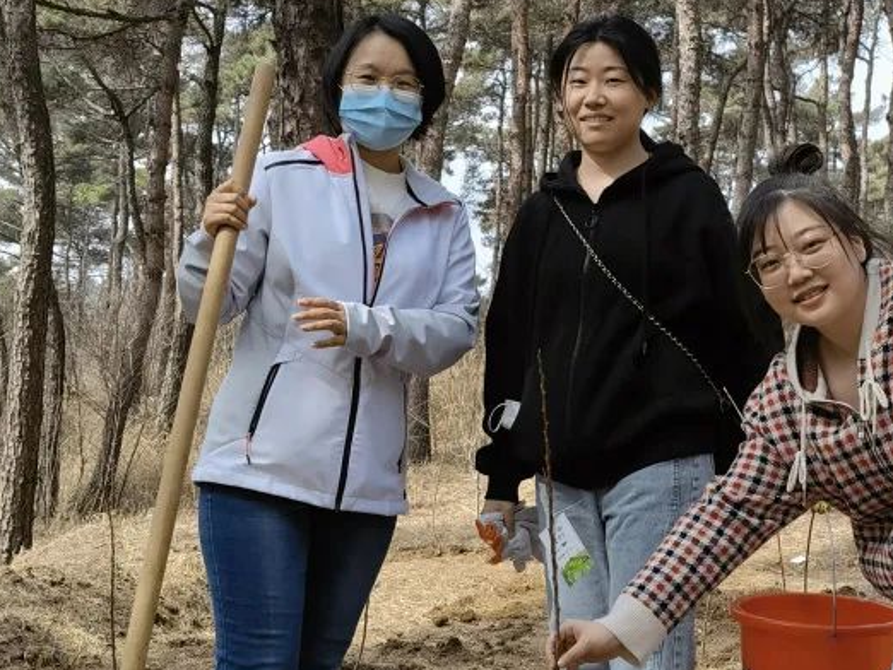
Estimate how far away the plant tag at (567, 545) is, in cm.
266.6
